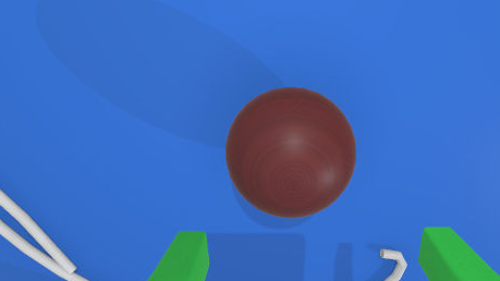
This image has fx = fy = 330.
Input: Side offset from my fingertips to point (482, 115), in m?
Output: right: 0.102 m
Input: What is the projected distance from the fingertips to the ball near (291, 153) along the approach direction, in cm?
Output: 2.9 cm
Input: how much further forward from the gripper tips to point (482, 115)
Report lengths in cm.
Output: 9.0 cm
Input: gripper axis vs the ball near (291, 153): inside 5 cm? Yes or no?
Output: yes
